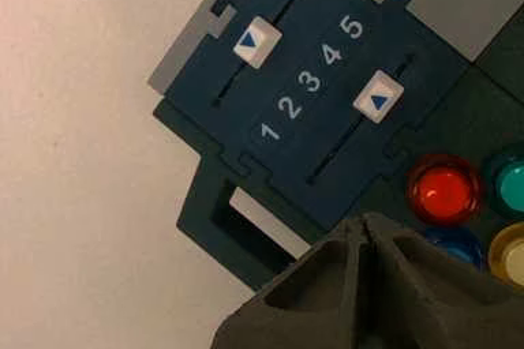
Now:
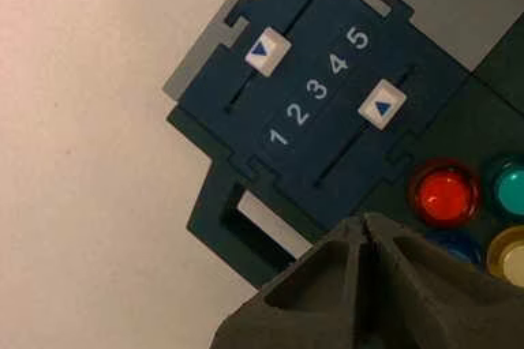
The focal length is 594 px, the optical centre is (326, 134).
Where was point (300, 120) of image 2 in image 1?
[292, 114]
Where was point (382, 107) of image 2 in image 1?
[379, 100]
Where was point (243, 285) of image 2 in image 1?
[238, 284]
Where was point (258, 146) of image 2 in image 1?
[249, 141]
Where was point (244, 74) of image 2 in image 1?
[233, 66]
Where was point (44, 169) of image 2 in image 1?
[30, 163]
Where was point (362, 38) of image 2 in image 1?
[356, 27]
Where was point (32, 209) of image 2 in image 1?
[19, 203]
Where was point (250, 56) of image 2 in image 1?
[238, 47]
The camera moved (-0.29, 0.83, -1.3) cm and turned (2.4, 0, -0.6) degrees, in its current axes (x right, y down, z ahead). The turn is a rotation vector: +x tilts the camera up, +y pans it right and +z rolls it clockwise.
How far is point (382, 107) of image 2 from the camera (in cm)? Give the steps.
Same point in image 1: (379, 100)
Lens distortion: small
Corrected for the turn = (379, 100) rotated by (-2.4, 0, 0.6) degrees = (379, 125)
Disparity in y = 125 − 107 = 18 px
Pixels from centre = 125 − 134 = -9 px
Depth = (focal length × move down − pixels from centre × move ahead) / disparity = (594 × 0.83 − (-9) × (-1.3)) / 18 = (493.02 − 11.7) / 18 = 481.32 / 18 = 26.7 cm
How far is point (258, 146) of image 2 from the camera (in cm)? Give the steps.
Same point in image 1: (249, 141)
Lens distortion: small
Corrected for the turn = (249, 141) rotated by (-2.4, 0, 0.6) degrees = (249, 165)
Disparity in y = 165 − 146 = 19 px
Pixels from centre = 165 − 134 = 31 px
Depth = (focal length × move down − pixels from centre × move ahead) / disparity = (594 × 0.83 − 31 × (-1.3)) / 19 = (493.02 − (-40.3)) / 19 = 533.32 / 19 = 28.1 cm
